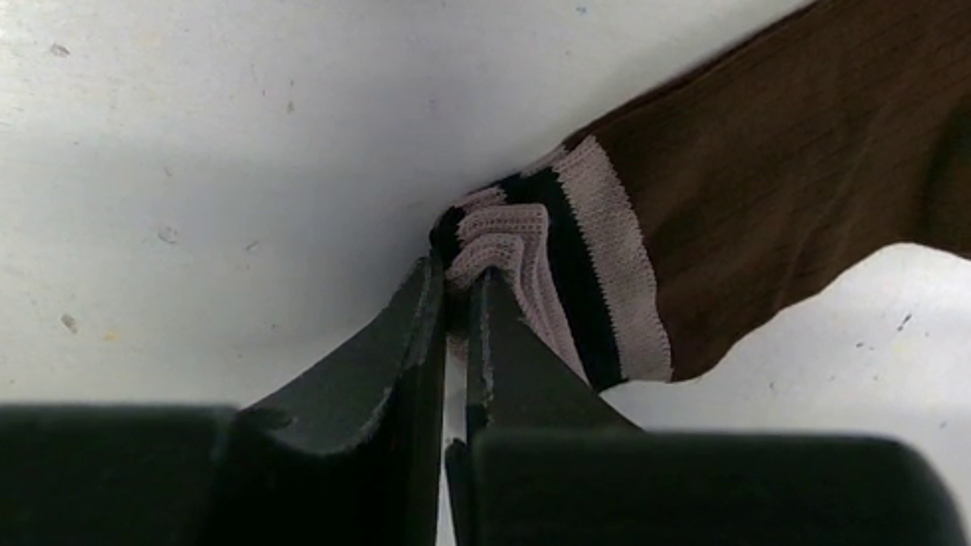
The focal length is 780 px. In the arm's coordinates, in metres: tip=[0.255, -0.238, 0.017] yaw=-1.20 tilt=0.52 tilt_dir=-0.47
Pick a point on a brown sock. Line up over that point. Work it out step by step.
Brown sock: pixel (916, 107)
Spot straight below the gripper: (445, 250)
Error right in the image ≈ 0.112 m
Error up in the image ≈ 0.017 m
Image right, in the arm's axes = (cos(yaw), sin(yaw)) = (cos(-1.20), sin(-1.20)) = (0.362, -0.932)
Image up, in the arm's axes = (-sin(yaw), cos(yaw)) = (0.932, 0.362)
Move = error right × image right + error up × image up = 0.112 × (0.362, -0.932) + 0.017 × (0.932, 0.362) = (0.056, -0.098) m
Goal = tip + move = (0.255, -0.238) + (0.056, -0.098) = (0.311, -0.336) m
Distance to move = √(0.056² + (-0.098)²) = 0.113 m
Lined up before moving (within 0.02 m)? 0.113 ≥ 0.02, so no
